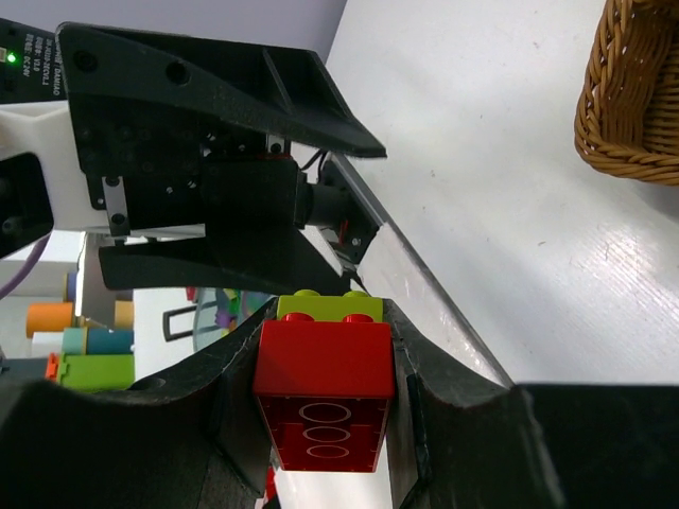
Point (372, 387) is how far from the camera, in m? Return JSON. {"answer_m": 0.099}
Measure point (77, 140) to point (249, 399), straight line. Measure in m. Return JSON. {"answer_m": 0.146}
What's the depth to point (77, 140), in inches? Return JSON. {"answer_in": 6.8}
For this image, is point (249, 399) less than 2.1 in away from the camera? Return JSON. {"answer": false}
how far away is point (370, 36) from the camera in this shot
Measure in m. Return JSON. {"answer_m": 0.619}
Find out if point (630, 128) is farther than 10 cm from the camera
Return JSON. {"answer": true}
